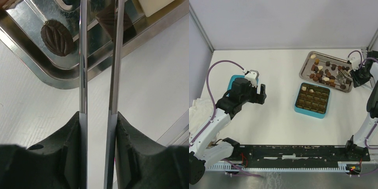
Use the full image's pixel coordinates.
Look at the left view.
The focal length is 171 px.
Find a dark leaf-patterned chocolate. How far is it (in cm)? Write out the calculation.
Location: (56, 37)
Edge pixels: (46, 21), (67, 54)
Apparent span = sqrt((67 - 46)^2 + (54 - 21)^2) = 39 px
Actual span: about 3.6 cm
Distance = focal length * actual span / apparent span = 171 * 3.6 / 39 = 15.8 cm
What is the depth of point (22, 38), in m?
0.166
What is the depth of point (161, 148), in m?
0.070
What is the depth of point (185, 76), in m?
0.200
